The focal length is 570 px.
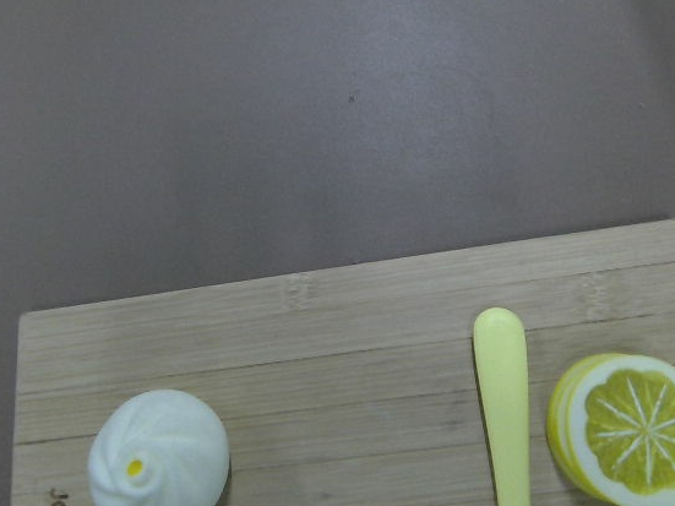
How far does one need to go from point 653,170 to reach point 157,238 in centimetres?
26.0

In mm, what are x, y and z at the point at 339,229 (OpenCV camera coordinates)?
(1, -12, 297)

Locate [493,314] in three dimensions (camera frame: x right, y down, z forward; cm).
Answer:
(6.9, 2.7, 25.5)

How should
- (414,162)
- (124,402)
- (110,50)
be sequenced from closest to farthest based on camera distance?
(124,402), (414,162), (110,50)

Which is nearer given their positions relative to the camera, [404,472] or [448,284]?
[404,472]

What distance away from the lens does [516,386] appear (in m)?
0.24

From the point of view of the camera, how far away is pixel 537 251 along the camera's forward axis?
26.8cm

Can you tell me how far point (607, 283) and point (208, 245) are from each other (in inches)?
7.70

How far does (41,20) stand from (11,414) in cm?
24.3

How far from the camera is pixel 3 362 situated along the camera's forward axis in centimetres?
29.1

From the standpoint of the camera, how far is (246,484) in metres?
0.25

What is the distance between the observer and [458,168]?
0.30 metres

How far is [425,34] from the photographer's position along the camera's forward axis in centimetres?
32.6

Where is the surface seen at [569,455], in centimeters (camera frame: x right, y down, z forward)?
(9.2, 8.1, 23.0)

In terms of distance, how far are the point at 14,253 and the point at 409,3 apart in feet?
0.88

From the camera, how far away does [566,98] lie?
1.007 feet

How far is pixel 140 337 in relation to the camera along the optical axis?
274 mm

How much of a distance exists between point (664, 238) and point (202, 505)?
0.23 metres

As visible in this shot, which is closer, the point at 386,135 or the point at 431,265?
the point at 431,265

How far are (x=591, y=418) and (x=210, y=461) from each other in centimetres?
15.5

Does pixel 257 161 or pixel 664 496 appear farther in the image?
pixel 257 161

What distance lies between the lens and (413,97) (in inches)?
12.43

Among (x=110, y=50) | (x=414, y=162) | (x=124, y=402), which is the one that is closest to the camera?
(x=124, y=402)
